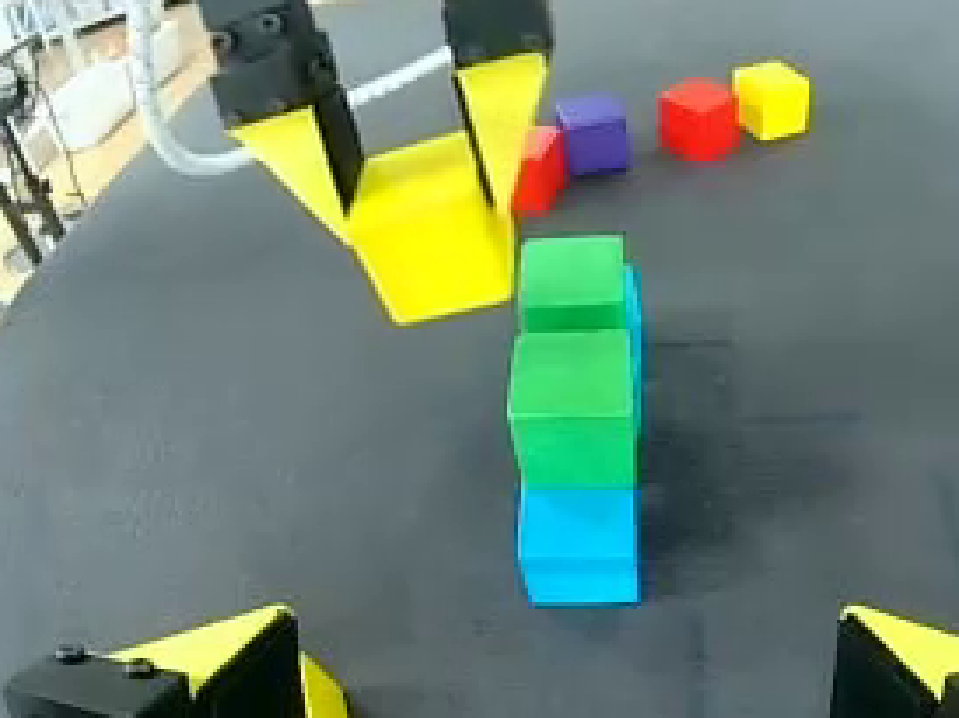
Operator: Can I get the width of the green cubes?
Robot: 2.9 centimeters.
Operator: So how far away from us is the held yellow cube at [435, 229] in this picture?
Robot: 15.6 centimeters.
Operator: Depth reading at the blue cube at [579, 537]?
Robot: 18.5 centimeters.
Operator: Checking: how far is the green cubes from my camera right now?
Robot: 17.6 centimeters.
